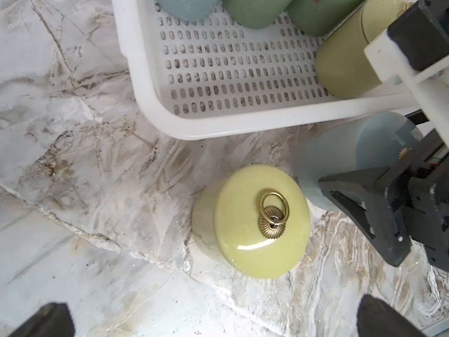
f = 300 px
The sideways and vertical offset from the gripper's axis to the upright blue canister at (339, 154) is 103mm to the right and 32mm down.
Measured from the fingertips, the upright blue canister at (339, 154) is 189mm away.
